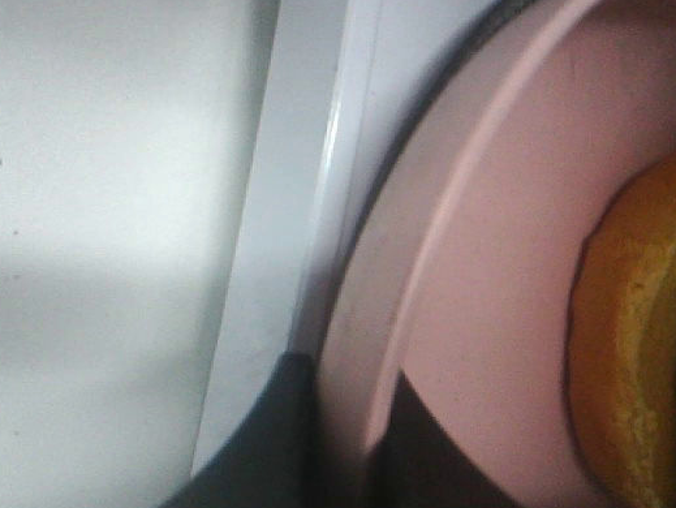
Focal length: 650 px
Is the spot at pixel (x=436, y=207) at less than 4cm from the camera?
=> no
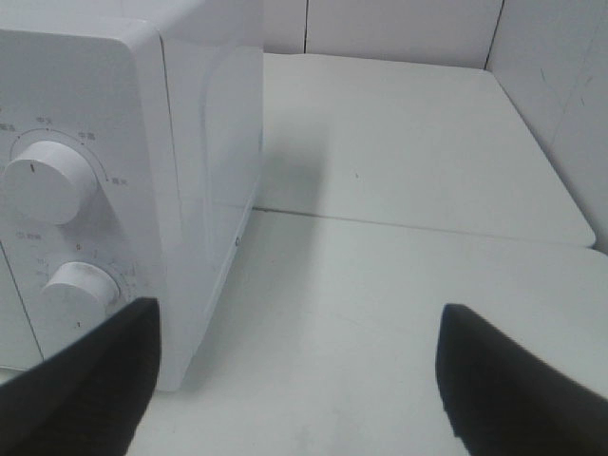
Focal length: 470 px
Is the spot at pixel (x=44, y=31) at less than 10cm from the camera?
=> no
